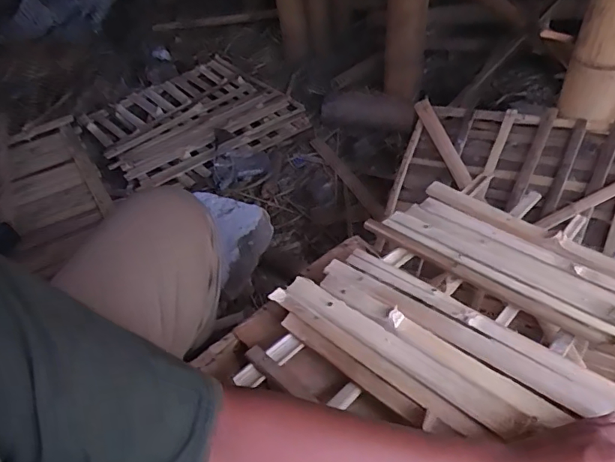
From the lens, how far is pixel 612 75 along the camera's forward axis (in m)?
0.83

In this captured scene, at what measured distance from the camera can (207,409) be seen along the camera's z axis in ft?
1.23

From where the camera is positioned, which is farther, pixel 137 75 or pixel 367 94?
pixel 137 75

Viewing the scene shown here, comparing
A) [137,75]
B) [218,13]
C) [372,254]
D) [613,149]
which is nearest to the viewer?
[372,254]

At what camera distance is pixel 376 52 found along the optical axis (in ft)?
4.84

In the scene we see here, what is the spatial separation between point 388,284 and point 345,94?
836 mm

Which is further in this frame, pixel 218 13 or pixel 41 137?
pixel 218 13

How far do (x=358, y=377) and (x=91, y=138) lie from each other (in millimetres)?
1043

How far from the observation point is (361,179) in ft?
4.07

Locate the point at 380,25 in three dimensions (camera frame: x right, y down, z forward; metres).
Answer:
(0.220, -0.620, 1.518)

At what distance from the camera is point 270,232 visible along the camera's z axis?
42.39 inches

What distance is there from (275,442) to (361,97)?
1.08 metres

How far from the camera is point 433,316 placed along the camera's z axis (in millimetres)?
582

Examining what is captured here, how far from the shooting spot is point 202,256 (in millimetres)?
572

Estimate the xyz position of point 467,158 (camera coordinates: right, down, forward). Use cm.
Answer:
(31.1, -14.1, 97.8)

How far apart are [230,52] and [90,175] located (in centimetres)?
71.2

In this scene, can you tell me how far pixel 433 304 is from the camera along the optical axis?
595 millimetres

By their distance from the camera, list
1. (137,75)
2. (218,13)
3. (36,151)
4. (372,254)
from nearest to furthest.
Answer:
(372,254)
(36,151)
(137,75)
(218,13)

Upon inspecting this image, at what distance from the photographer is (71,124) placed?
1.26 metres

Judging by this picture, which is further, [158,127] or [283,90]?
[283,90]

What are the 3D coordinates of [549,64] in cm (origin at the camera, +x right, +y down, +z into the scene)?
(67.3, -46.5, 140.2)

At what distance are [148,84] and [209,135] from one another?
1.101 feet

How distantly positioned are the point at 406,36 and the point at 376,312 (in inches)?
34.75
